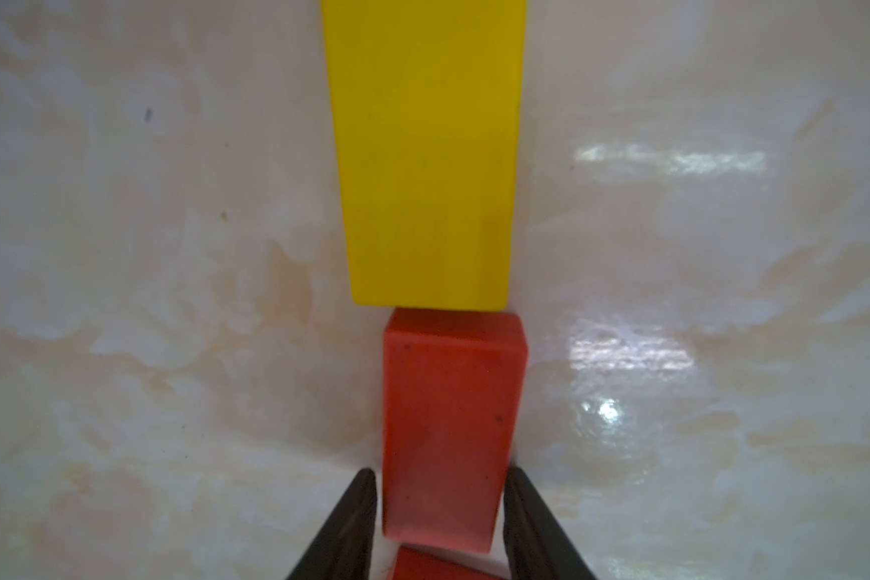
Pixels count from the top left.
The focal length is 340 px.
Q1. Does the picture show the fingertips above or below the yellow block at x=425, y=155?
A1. below

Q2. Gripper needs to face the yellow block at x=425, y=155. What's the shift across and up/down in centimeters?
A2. left: 0.3, then up: 8.2

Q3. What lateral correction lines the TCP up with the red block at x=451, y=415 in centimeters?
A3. right: 0.2

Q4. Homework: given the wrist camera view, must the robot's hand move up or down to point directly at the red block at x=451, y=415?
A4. up

